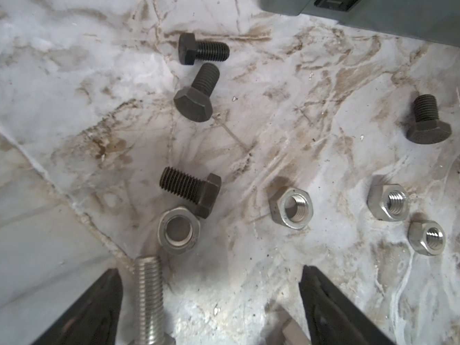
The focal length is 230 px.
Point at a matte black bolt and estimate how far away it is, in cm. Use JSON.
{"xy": [197, 190], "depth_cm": 13.2}
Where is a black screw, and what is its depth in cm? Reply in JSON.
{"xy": [201, 50], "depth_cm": 14.7}
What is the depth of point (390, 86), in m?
0.189
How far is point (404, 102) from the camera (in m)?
0.190
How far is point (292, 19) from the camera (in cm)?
17.9
